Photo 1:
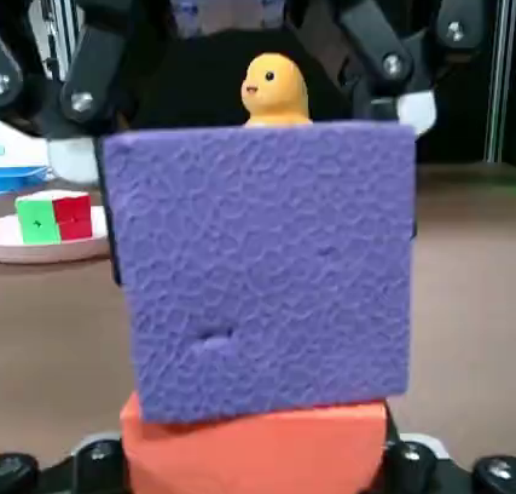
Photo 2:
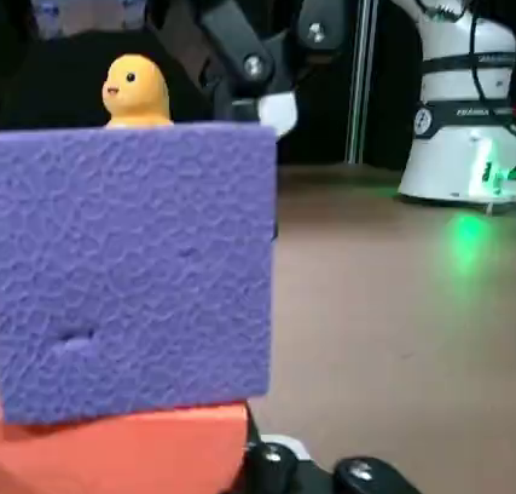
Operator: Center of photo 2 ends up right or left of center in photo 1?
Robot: right
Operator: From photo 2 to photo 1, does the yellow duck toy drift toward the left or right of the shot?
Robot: right
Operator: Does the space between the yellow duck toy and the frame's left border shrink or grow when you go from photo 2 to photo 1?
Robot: grow
